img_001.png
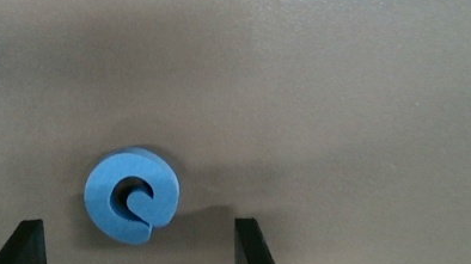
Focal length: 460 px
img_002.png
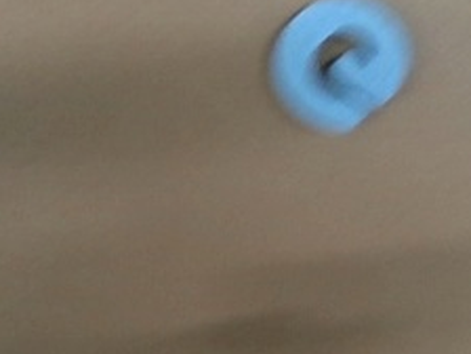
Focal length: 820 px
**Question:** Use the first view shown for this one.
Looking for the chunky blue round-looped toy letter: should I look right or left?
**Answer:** Left

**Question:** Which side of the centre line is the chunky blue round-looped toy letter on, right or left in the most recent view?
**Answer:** Right

